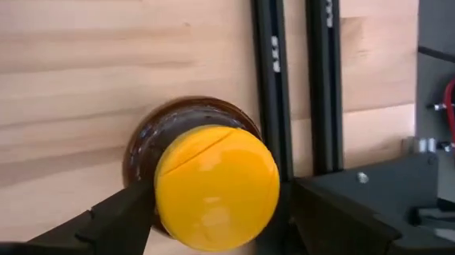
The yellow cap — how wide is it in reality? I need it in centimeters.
4.8cm.
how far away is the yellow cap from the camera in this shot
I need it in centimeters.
9.4cm.
